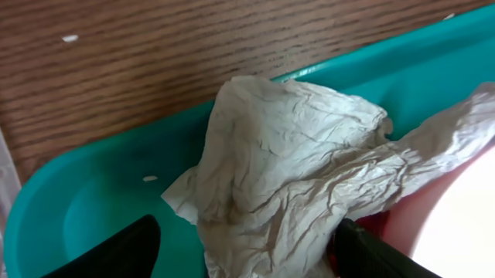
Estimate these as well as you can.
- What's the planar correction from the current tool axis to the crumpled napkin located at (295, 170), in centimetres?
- Right 1.8 cm / up 2.3 cm
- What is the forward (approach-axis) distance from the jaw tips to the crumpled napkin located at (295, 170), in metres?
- 0.006 m
